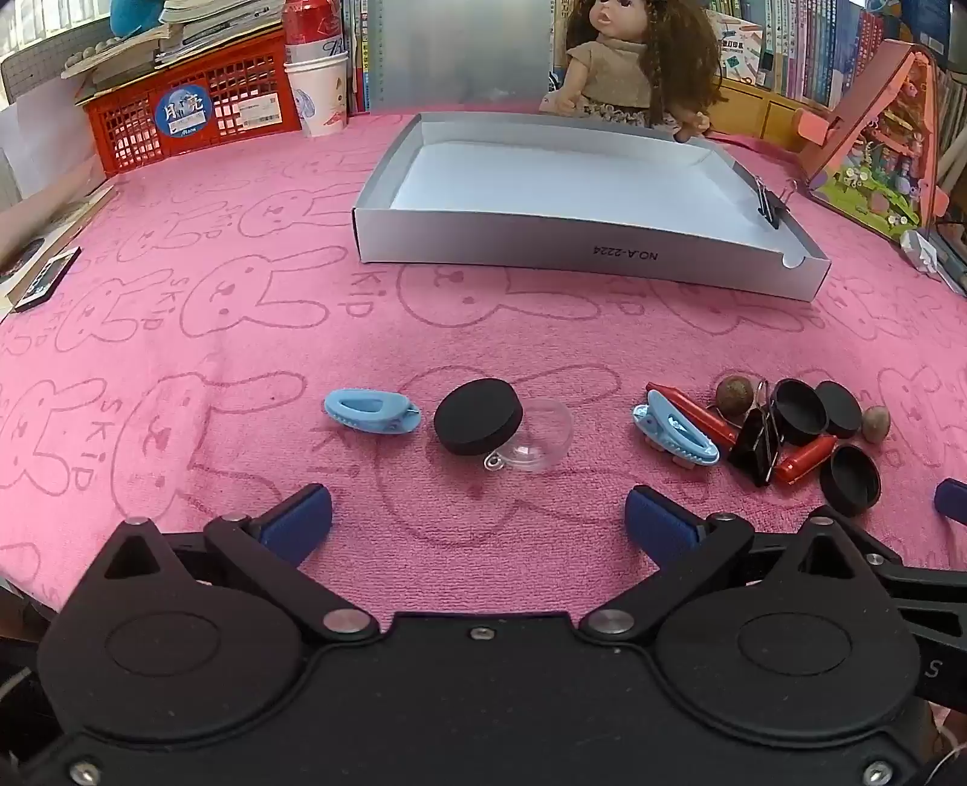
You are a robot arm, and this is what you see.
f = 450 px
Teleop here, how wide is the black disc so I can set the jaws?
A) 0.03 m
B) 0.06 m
A
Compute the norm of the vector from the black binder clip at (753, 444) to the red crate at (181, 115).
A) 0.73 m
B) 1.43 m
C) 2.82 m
A
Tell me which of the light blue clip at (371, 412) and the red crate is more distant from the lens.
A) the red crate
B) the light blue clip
A
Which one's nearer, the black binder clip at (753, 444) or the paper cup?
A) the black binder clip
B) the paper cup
A
